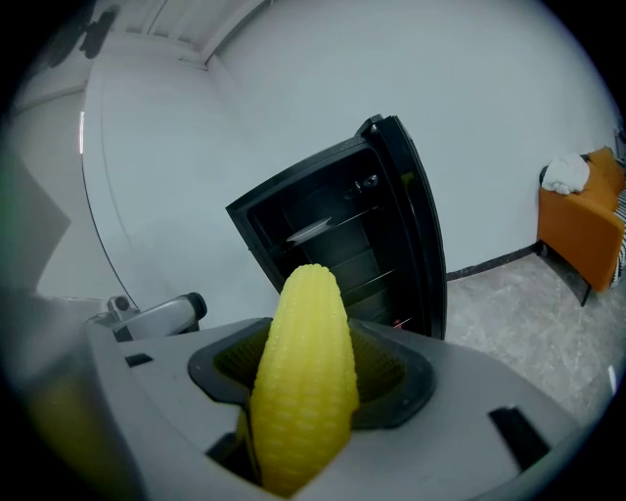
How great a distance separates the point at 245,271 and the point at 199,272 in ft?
0.739

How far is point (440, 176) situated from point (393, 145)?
2.365 feet

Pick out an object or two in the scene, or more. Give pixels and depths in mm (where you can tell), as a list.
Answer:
- yellow corn cob [303,377]
- black fridge [336,245]: 645 mm

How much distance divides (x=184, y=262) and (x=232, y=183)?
0.511 meters

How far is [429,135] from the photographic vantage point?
1.828 feet

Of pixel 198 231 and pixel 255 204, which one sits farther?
pixel 198 231

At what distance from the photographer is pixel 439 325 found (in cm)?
36.3

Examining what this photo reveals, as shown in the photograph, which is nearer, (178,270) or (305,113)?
(178,270)

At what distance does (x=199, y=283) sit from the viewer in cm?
50.3

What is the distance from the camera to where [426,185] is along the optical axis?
23.2 cm

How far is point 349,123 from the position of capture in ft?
2.299

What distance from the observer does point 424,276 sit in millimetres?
333

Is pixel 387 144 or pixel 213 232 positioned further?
pixel 213 232

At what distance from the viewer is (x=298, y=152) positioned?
33.74 inches

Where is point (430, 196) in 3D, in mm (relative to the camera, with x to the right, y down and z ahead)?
(231, -104, 239)

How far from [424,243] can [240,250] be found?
74.7cm

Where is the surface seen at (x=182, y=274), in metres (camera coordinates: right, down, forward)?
(-0.511, 0.099, 0.458)

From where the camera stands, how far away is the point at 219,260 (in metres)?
0.602
